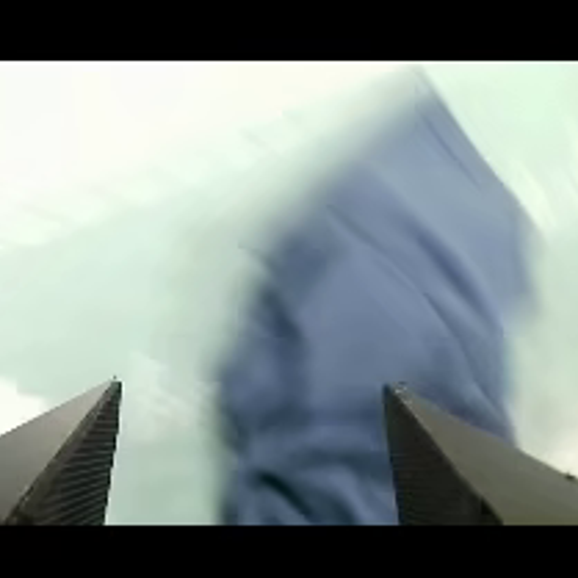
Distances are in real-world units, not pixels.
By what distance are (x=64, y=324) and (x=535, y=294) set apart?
1.025 feet

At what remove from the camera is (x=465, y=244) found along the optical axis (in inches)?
17.94

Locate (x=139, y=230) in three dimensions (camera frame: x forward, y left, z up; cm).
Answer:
(38.0, 8.6, 3.4)

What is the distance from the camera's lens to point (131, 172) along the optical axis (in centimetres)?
38.5

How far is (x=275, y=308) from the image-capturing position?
400mm

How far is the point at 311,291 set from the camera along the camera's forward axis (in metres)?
0.41

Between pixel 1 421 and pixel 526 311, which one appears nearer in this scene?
pixel 1 421

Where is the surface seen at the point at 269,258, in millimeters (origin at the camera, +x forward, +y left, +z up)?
(405, 12, 18)

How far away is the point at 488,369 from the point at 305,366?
0.422ft

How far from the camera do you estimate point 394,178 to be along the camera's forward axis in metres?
0.45

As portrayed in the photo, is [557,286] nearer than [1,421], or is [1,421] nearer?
[1,421]

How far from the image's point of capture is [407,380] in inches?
16.54

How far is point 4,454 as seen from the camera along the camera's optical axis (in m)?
0.09

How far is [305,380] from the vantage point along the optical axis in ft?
1.30

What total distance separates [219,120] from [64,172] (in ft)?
0.33

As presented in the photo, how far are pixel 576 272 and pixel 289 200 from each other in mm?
220

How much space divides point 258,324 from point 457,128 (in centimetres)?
20.5

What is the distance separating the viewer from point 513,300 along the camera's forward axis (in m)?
0.46

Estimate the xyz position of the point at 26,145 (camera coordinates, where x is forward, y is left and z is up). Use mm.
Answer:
(367, 146, 80)

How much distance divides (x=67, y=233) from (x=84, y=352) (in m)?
0.07
